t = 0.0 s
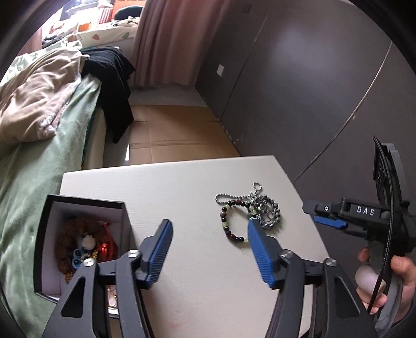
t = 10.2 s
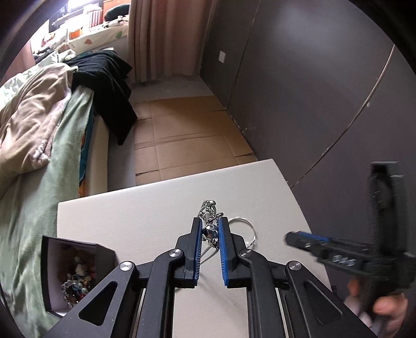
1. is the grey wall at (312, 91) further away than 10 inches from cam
yes
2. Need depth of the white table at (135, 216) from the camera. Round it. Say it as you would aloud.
nine inches
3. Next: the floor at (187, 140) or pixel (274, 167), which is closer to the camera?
pixel (274, 167)
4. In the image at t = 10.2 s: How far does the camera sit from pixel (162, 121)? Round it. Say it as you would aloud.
thirty-eight inches
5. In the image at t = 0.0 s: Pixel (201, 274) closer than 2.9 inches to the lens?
no
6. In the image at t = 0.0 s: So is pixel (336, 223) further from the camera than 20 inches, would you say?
no
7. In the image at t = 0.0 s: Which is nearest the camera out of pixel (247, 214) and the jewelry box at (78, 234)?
the jewelry box at (78, 234)
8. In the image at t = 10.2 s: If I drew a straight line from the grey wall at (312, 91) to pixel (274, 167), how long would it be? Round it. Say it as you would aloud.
seventeen inches
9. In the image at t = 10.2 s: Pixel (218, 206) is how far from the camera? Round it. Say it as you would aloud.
ten inches
